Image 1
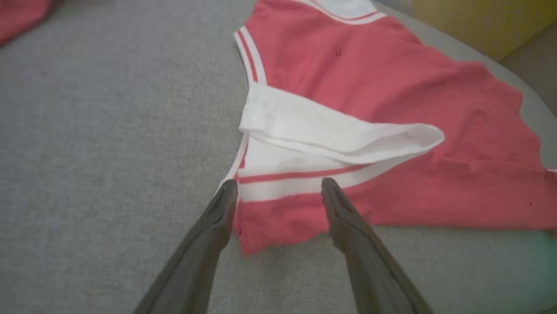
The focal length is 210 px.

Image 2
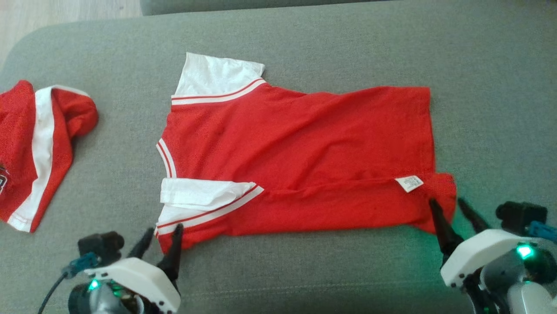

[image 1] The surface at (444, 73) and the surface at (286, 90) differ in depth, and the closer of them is the surface at (286, 90).
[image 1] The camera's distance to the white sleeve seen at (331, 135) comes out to 0.155 m.
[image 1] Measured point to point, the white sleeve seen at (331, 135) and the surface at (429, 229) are 0.120 m apart.
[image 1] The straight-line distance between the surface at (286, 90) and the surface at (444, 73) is 0.196 m.
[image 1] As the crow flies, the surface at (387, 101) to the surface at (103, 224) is 0.229 m.
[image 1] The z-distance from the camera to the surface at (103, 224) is 0.112 m.
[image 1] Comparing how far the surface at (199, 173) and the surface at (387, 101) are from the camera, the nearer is the surface at (199, 173).
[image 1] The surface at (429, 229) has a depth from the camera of 0.178 m.
